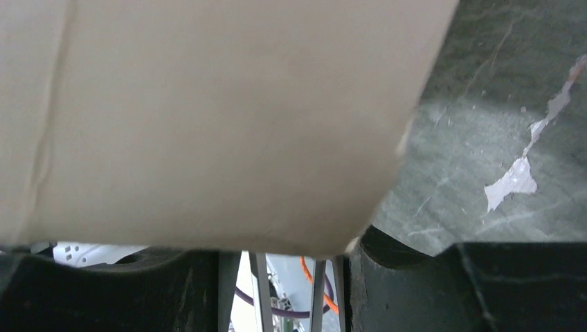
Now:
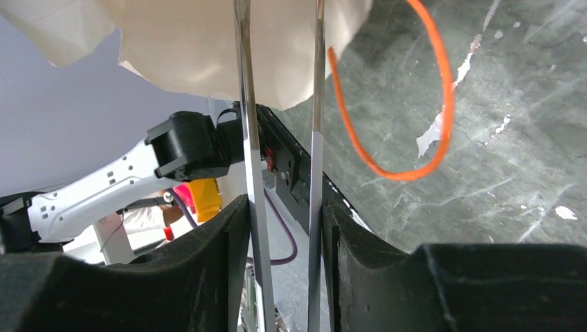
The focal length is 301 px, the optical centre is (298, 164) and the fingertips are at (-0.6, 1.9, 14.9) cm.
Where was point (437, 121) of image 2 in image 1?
[515, 168]
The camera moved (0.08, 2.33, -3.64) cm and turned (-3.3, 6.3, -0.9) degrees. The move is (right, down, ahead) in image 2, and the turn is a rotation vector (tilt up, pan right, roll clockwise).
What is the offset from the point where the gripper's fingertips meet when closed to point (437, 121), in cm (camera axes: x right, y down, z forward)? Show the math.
In image 1: (515, 168)
Lens distortion: small
Without the rotation = (515, 168) rotated by (3.3, -6.3, 0.9) degrees = (468, 154)
Disparity in y = 154 - 121 = 33 px
Pixels from centre = 154 - 164 = -10 px
Depth = (focal length * move down - pixels from centre * move ahead) / disparity = (301 * 2.33 - (-10) * (-3.64)) / 33 = (701.33 - 36.4) / 33 = 664.93 / 33 = 20.1 cm
Right of the camera = (x - centre x) * depth / focal length = (437 - 298) * 20.1 / 301 = 9.3 cm
Down from the camera = (y - centre y) * depth / focal length = (121 - 164) * 20.1 / 301 = -2.9 cm
From the fingertips = (right, down, depth) - fingertips = (9.3, -2.9, 20.1) - (-0.6, 1.9, 14.9) = (9.9, -4.8, 5.2) cm
Between the fingers? no
